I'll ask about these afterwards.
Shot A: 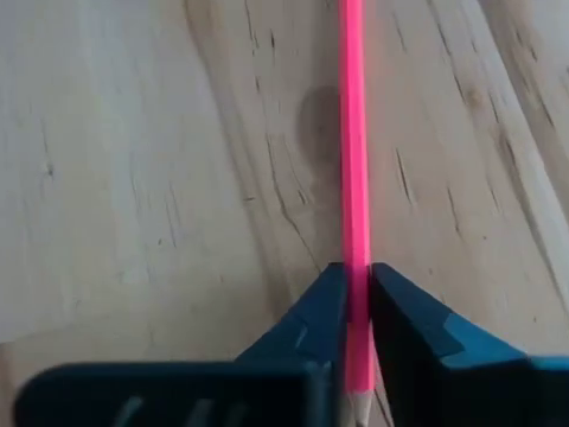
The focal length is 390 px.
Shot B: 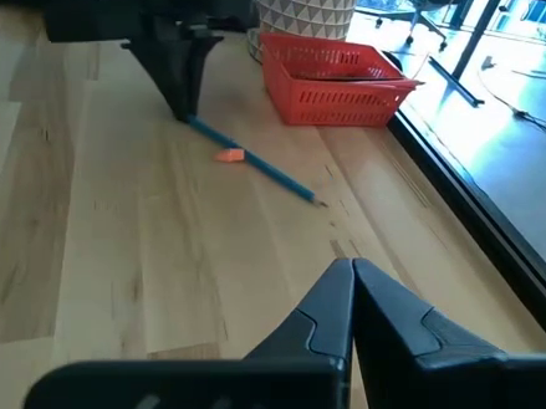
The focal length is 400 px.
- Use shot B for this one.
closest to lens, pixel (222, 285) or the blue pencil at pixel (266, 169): Pixel (222, 285).
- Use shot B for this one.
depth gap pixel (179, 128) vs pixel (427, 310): 12.3 inches.
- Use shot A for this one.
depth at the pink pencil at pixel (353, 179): 3.8 inches.
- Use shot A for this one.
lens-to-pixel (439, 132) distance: 4.0 inches.
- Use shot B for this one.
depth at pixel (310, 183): 14.2 inches.
